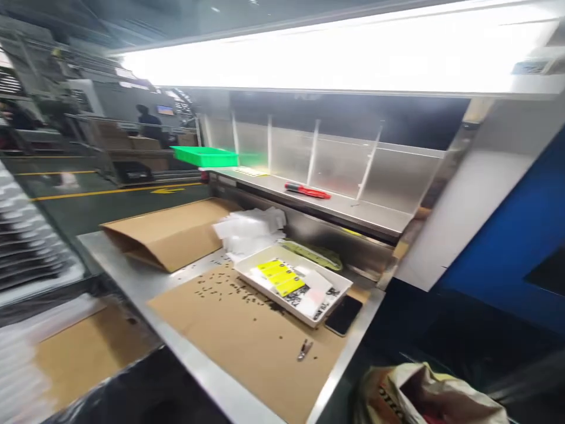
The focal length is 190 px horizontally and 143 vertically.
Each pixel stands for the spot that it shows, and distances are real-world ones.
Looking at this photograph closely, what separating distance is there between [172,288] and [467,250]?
0.957 metres

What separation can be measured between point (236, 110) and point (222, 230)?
653 millimetres

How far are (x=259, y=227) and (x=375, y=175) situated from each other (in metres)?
0.568

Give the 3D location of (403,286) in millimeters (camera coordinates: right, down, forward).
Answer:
(439, 367, 620)

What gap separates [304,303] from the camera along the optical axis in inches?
24.27

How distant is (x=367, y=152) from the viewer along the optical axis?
0.527 metres

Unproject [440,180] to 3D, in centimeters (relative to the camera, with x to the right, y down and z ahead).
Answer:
(40.3, -11.0, 41.0)

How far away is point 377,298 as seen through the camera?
64.7 cm

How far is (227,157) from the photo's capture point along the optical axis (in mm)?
935

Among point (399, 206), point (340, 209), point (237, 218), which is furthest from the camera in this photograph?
point (237, 218)

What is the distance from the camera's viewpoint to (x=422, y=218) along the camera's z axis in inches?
18.82

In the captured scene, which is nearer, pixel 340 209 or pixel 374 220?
pixel 374 220

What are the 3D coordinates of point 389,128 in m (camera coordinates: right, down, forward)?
(0.282, -0.297, 0.457)

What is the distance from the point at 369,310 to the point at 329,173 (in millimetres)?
632

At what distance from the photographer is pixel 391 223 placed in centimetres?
56.1

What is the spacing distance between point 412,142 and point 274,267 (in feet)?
2.411

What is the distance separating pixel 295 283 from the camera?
0.701 metres

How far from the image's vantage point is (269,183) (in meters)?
0.901

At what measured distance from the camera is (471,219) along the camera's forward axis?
0.402 metres

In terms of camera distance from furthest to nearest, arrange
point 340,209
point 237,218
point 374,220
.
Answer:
point 237,218 > point 340,209 > point 374,220

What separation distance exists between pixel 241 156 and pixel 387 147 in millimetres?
674

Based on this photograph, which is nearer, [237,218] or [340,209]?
[340,209]
